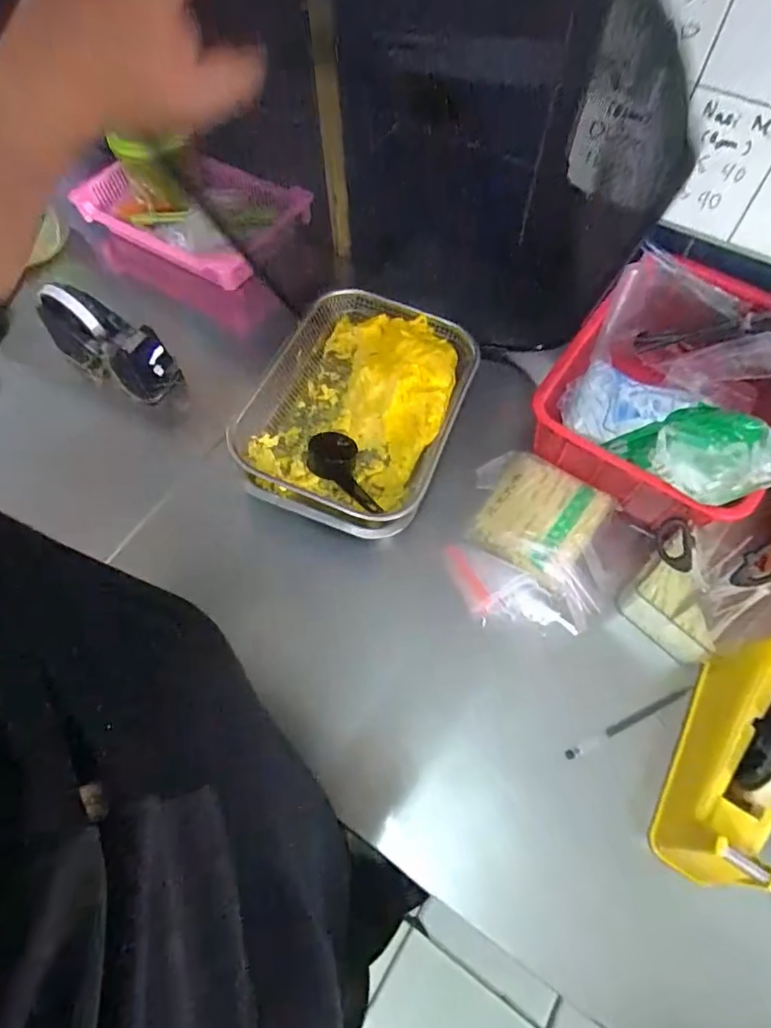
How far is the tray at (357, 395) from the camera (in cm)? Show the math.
Endpoints: (392, 300), (304, 517)
Real span ≈ 27.7 cm
Span in pixels = √((392 - 304)² + (517 - 300)²) = 234 px
Focal length ≈ 550 px
Distance = focal length · real span / span in pixels = 550 · 27.7 / 234 = 65.1 cm
